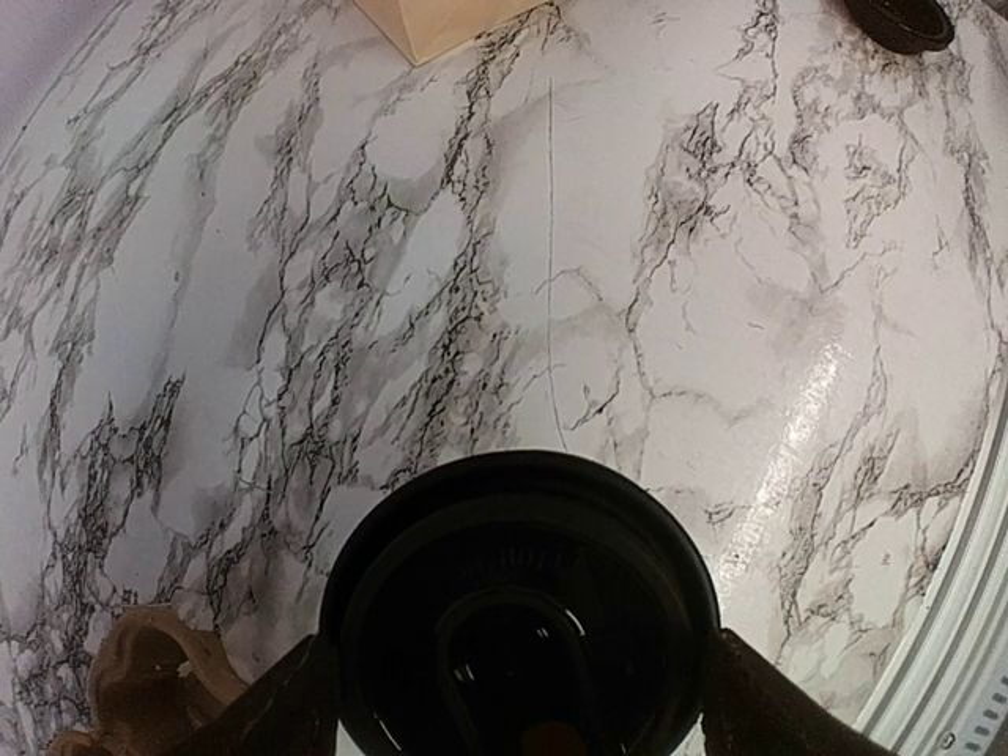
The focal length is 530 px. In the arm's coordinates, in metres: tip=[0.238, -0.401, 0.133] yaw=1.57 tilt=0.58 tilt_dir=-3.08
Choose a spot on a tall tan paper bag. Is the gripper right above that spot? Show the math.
Tall tan paper bag: at (426, 27)
Spot straight below the gripper: (519, 665)
Gap right in the picture ≈ -0.047 m
Gap up in the picture ≈ 0.254 m
Picture right, in the arm's axes = (cos(yaw), sin(yaw)) = (cos(1.57), sin(1.57)) = (0.001, 1.000)
Picture up, in the arm's axes = (-sin(yaw), cos(yaw)) = (-1.000, 0.001)
Move = gap right × picture right + gap up × picture up = -0.047 × (0.001, 1.000) + 0.254 × (-1.000, 0.001) = (-0.254, -0.047) m
New position = tip + move = (0.238, -0.401) + (-0.254, -0.047) = (-0.016, -0.448) m
Distance to move = √((-0.254)² + (-0.047)²) = 0.258 m
Lined up (within 0.02 m)? 0.258 ≥ 0.02, so no
